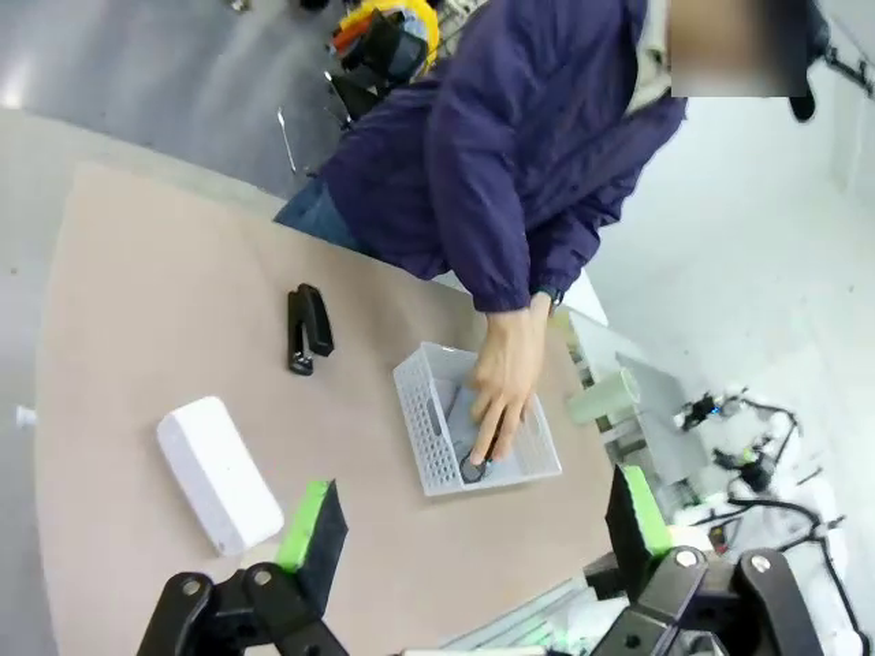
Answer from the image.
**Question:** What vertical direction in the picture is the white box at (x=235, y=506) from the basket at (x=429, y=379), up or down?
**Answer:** down

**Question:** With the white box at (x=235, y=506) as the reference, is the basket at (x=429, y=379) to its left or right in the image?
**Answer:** right

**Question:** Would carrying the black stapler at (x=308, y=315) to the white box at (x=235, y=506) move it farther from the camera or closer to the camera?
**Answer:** closer

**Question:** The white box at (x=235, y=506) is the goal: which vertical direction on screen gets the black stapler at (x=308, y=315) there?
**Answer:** down

